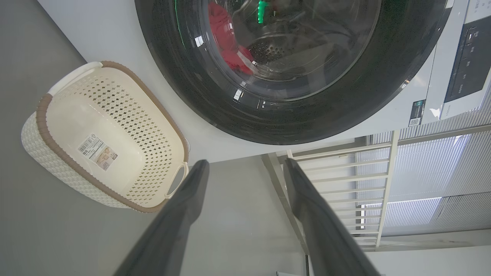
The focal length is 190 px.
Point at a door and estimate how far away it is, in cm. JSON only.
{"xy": [307, 122], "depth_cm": 40.5}
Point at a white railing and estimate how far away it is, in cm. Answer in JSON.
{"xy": [345, 180], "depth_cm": 182.0}
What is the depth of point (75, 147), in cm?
39.3
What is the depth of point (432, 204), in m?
1.95
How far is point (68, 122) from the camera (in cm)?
39.0
